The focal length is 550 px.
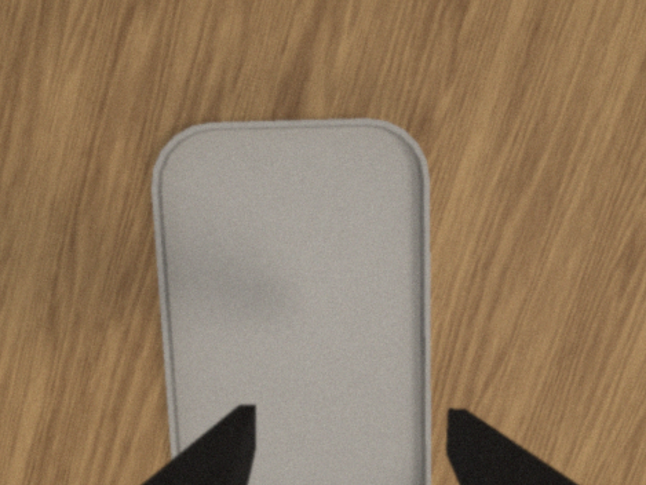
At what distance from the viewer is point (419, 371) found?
0.864 ft

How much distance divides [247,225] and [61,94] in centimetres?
9.8

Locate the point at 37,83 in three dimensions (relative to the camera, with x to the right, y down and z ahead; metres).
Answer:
(-0.124, -0.069, 0.239)

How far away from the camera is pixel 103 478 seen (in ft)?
0.849

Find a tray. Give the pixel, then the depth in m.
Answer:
(302,318), 0.256 m

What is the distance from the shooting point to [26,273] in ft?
0.809

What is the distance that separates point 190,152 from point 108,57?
0.176 ft

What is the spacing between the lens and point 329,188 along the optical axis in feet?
0.824

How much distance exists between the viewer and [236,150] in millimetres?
246

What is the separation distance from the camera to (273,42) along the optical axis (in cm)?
24.6

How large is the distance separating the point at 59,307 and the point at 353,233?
0.139 meters

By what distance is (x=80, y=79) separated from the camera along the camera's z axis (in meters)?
0.240

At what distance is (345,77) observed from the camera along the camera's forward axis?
25.0cm

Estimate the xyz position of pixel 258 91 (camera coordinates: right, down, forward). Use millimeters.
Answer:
(-29, -67, 247)

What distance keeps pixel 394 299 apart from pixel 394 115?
0.280 ft
